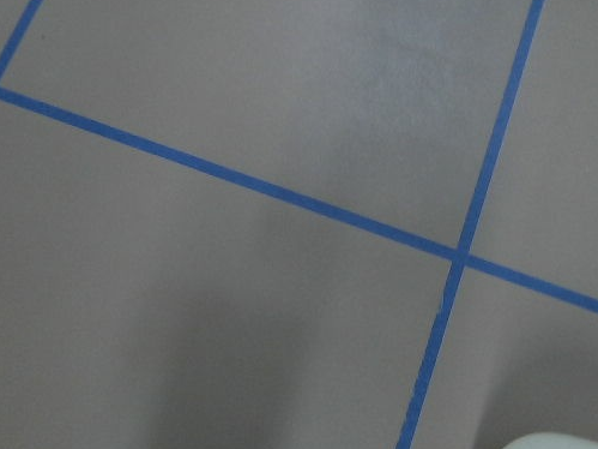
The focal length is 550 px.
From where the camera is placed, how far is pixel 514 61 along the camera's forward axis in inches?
18.04

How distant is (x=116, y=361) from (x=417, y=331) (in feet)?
0.73

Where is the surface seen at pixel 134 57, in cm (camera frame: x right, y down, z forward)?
(-13.6, -13.8, 46.1)

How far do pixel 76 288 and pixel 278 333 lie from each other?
156 mm

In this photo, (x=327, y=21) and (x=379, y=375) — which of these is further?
(x=327, y=21)

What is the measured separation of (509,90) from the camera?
454mm

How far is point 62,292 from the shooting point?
0.42 metres

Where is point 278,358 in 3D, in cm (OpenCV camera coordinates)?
(-1.5, 9.9, 41.5)

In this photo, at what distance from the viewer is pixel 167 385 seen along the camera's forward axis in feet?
1.35

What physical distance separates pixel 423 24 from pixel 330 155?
0.14 metres

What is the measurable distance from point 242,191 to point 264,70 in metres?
0.10

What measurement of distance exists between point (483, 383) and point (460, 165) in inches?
6.67

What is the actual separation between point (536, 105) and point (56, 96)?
39.3cm

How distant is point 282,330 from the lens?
41.8 centimetres

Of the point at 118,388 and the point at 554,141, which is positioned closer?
the point at 118,388

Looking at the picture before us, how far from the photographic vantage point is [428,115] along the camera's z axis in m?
0.45

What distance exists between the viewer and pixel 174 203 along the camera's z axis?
43.7 centimetres

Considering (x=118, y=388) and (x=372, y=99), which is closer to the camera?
(x=118, y=388)

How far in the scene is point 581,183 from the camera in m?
0.44

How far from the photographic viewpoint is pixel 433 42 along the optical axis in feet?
1.51

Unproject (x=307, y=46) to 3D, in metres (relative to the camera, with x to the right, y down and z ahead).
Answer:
(0.007, -0.150, 0.462)
